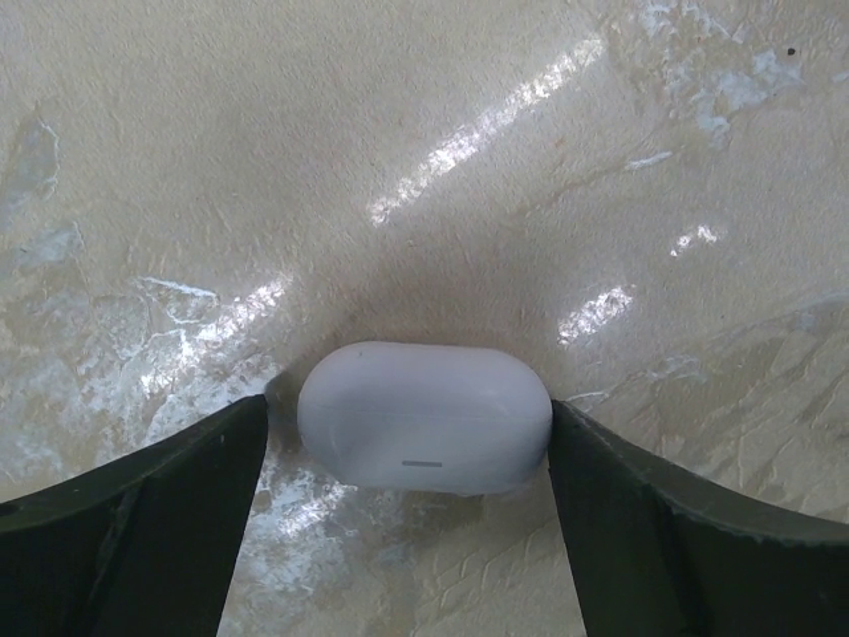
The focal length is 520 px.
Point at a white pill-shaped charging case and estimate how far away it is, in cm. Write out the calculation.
Pixel: (443, 418)
Opposite edges: (297, 408), (550, 427)
Apparent size = √((550 − 297)² + (427 − 408)²) = 254 px
True size ≈ 6.5 cm
Distance from the camera = focal length × true size / apparent size = 520 × 6.5 / 254 = 13.3 cm
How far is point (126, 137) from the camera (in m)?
0.140
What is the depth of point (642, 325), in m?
0.147
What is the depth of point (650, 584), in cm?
7.6
